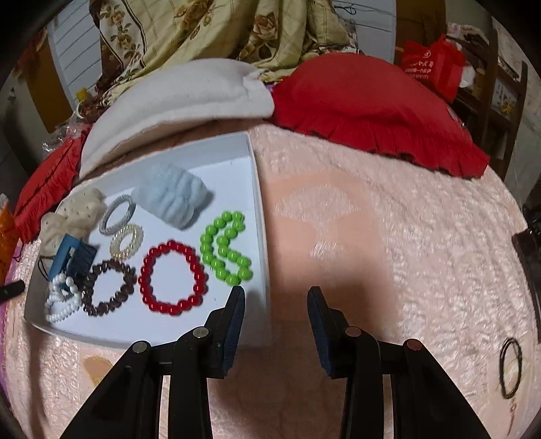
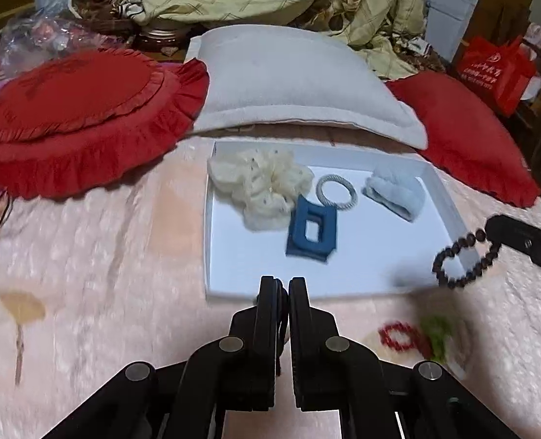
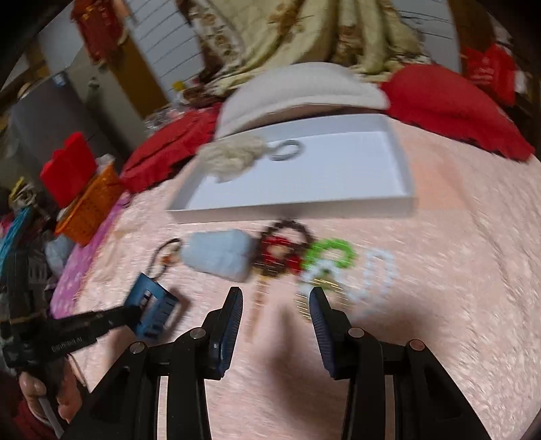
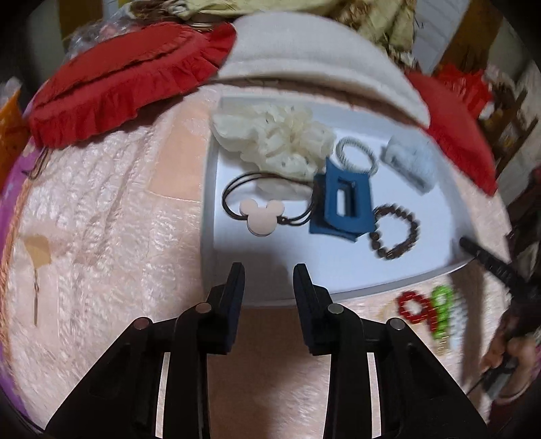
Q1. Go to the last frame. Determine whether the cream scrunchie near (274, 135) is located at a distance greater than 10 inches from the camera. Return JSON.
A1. {"value": false}

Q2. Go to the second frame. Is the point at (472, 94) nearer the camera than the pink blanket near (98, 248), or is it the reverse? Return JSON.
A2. {"value": "pink blanket near (98, 248)"}

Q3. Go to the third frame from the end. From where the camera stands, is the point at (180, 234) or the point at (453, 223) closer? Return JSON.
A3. {"value": "point at (180, 234)"}

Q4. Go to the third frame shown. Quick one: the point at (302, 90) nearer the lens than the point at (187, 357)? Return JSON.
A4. {"value": false}

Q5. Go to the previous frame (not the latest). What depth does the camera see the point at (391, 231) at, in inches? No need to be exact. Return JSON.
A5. {"value_in": 7}

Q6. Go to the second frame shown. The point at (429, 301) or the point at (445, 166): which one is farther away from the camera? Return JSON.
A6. {"value": "point at (445, 166)"}

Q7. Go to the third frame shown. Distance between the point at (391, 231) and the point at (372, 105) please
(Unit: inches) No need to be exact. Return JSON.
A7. {"value_in": 10}

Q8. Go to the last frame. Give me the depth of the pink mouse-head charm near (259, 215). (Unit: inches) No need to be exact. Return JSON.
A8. {"value_in": 7}

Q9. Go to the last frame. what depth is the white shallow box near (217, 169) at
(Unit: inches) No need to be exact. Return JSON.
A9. {"value_in": 7}

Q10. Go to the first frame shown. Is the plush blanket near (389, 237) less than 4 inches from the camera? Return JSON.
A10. {"value": false}

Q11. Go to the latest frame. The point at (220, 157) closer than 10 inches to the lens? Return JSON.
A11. {"value": true}

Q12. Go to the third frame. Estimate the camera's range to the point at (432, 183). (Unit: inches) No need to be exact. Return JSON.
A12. {"value_in": 8}

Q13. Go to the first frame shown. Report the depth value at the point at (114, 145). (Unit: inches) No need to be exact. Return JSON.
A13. {"value_in": 9}

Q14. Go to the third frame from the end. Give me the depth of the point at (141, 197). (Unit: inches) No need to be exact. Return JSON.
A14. {"value_in": 13}

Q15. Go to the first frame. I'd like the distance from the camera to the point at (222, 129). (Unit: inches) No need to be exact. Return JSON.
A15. {"value_in": 11}

